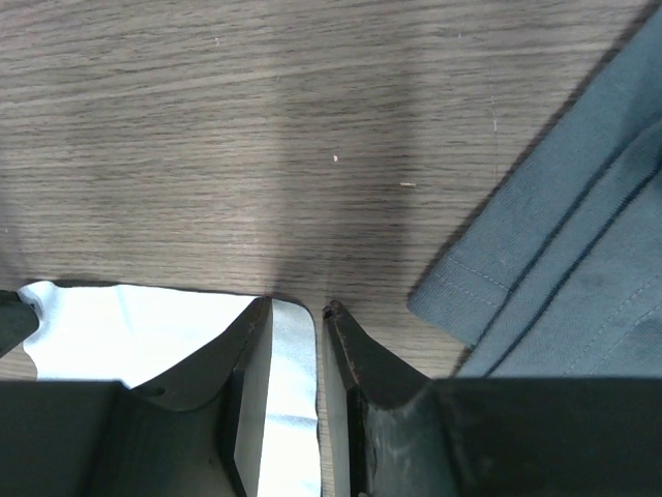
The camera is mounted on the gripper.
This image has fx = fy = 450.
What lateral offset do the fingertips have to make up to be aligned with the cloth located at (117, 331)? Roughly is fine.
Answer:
left: 73 millimeters
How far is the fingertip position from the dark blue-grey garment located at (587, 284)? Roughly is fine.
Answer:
85 millimeters
